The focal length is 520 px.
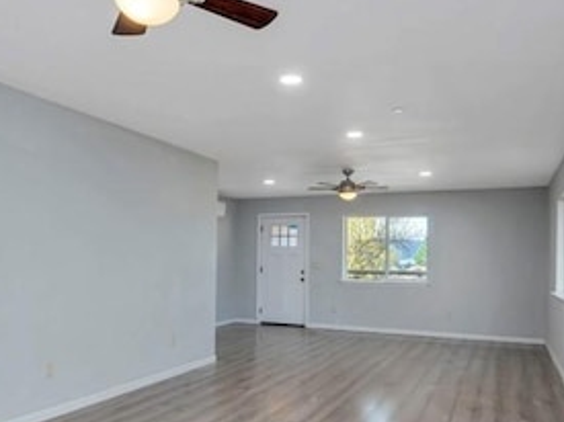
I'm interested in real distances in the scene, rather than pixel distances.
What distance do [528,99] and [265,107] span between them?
1884 millimetres

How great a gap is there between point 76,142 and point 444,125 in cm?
305

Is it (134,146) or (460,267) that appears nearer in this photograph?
(134,146)

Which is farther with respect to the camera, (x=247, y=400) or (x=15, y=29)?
(x=247, y=400)

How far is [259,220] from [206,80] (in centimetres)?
633

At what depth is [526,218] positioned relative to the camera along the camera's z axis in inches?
315

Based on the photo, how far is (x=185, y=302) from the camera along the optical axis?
5584mm

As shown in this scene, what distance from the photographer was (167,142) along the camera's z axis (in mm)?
5317

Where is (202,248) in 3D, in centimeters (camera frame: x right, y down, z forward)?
(-92, 46, 591)

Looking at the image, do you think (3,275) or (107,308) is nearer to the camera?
(3,275)

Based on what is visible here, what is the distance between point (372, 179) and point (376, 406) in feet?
12.4

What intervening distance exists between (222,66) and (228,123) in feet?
4.35

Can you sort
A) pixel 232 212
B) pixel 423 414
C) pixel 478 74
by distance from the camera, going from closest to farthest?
pixel 478 74, pixel 423 414, pixel 232 212

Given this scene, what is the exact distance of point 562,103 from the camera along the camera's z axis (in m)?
3.90

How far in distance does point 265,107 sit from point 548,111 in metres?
2.15

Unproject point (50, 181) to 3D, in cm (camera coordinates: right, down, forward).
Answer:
(-177, -21, 398)

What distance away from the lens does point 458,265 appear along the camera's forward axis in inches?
326

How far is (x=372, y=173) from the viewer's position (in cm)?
694

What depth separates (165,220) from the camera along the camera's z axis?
529 cm

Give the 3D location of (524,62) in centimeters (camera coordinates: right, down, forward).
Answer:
(139, -84, 315)

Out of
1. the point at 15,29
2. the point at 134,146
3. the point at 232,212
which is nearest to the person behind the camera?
the point at 15,29

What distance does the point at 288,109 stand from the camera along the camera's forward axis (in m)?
4.13

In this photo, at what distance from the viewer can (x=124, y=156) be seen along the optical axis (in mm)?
4775
